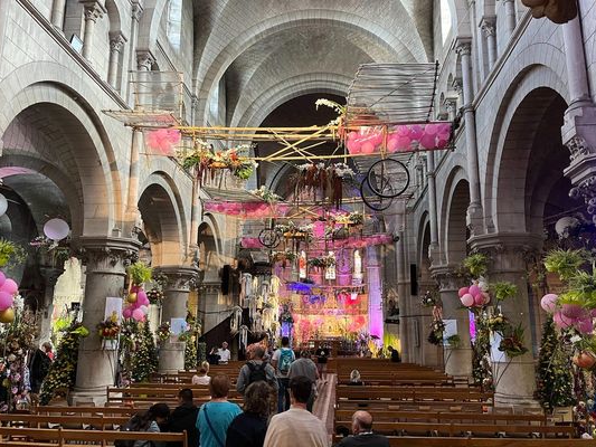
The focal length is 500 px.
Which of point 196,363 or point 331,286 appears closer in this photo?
point 196,363

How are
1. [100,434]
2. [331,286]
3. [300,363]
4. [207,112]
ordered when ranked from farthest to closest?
[331,286], [207,112], [300,363], [100,434]

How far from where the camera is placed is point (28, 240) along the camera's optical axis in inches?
740

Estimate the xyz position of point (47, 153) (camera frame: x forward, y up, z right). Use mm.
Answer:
(12940, 1824, -6539)

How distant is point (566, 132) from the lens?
6485 mm

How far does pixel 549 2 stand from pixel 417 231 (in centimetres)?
1920

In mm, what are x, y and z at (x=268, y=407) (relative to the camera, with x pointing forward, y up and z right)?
(3792, -1404, -222)

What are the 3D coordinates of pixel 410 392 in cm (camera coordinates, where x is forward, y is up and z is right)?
(986, -336, 224)

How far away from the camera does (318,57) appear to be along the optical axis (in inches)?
1075

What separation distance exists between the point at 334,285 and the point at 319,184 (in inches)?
999

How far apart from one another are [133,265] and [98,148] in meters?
2.97

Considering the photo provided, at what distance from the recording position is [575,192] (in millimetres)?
6528

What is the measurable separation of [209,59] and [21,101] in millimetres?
12703

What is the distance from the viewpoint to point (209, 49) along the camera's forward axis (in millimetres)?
20355

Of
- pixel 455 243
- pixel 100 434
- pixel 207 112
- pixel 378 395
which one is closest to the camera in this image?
pixel 100 434

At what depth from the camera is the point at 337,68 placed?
27685 millimetres

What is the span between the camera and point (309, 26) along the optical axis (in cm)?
2364

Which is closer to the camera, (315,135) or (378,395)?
(378,395)

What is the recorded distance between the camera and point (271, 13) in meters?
22.9

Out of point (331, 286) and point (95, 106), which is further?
point (331, 286)

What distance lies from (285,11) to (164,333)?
1569 cm

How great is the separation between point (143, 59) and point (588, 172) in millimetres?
11754

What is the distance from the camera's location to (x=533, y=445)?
4.87 m
